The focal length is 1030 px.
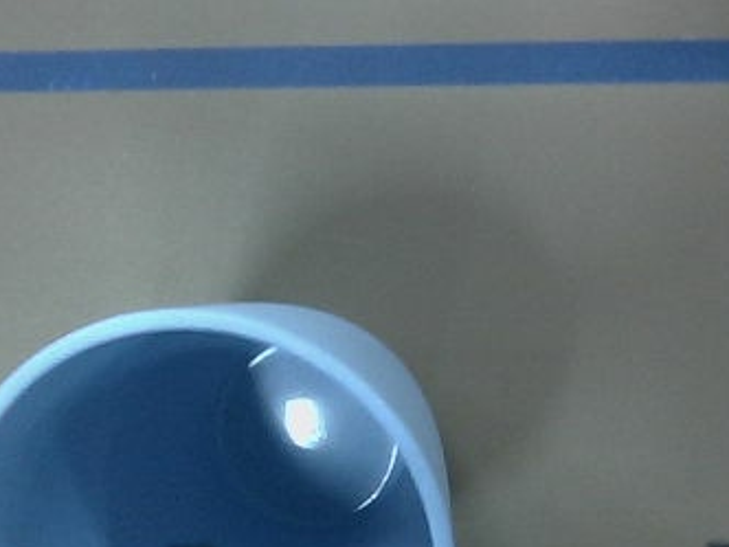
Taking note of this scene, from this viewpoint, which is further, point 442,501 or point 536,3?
point 536,3

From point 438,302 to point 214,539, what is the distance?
0.08 metres

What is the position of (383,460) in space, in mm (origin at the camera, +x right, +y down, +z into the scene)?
(5, 46, 252)

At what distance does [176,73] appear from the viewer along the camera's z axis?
0.25 m

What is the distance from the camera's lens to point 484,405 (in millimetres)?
248

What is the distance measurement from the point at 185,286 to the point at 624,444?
11.4cm

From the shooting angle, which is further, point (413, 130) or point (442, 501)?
point (413, 130)

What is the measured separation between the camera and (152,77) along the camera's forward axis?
0.834 ft

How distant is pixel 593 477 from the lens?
0.806 ft

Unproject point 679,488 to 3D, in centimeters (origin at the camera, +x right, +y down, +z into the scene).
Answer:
(7.6, 5.2, 24.3)

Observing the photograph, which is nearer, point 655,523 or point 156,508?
point 156,508

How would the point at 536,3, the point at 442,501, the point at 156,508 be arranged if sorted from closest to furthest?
the point at 442,501 → the point at 156,508 → the point at 536,3

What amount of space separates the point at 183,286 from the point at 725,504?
142 mm

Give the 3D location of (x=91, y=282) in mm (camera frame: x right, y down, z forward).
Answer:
(-68, 2, 259)

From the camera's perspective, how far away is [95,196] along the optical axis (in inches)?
10.15

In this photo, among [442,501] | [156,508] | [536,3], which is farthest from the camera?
[536,3]

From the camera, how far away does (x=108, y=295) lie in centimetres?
25.8

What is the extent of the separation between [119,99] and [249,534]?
0.11 metres

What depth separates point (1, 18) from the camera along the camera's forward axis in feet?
0.85

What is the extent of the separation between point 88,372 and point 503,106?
0.12m

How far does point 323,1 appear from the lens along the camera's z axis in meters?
0.25

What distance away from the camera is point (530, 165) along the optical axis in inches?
9.60

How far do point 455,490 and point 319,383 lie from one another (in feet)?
0.14
